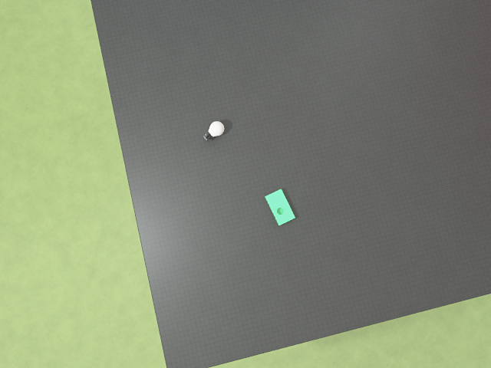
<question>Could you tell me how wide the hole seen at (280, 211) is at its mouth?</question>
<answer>1.4 cm</answer>
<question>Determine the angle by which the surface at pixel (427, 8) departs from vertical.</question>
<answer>90 deg</answer>
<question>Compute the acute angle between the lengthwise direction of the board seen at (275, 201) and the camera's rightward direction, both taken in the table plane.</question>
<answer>65 deg</answer>
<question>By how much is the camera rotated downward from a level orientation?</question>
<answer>84 deg</answer>
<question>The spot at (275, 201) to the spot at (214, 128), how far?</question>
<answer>18.8 cm</answer>
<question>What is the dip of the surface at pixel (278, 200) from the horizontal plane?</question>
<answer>0 deg</answer>
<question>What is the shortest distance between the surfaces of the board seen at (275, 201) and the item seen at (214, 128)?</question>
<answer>15.4 cm</answer>
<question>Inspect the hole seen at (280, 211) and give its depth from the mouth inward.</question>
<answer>0.7 cm</answer>
